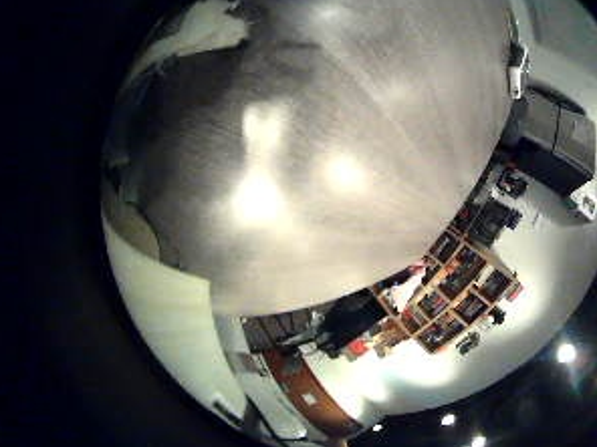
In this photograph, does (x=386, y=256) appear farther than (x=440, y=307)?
No

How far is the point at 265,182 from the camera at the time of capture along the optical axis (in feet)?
0.36

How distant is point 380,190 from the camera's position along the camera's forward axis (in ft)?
0.47

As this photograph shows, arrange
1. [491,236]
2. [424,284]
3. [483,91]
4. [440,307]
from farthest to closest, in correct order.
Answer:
[424,284], [440,307], [491,236], [483,91]

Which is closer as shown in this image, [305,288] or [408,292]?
[305,288]

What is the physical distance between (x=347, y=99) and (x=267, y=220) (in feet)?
0.36

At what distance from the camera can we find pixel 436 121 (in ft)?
0.31

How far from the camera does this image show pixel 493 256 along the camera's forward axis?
2.561 ft

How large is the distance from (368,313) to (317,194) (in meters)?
2.56

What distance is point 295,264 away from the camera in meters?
0.18

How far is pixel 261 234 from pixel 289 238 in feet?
0.09

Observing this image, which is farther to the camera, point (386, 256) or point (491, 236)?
point (491, 236)

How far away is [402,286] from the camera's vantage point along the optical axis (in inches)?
43.01

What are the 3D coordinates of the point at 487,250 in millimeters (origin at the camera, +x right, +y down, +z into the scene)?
(2083, 526, 859)

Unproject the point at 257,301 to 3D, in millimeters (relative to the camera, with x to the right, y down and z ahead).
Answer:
(-63, 103, 211)

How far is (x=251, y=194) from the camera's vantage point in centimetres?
11.4

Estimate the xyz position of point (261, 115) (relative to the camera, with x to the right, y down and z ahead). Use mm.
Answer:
(-28, -60, 81)

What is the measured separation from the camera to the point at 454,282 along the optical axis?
1.17 meters

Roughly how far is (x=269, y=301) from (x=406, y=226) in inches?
9.62

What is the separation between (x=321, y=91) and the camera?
0.245 feet

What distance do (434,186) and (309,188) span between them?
0.695 ft

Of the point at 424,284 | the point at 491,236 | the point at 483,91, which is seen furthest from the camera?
the point at 424,284

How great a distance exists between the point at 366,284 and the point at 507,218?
72.29 inches
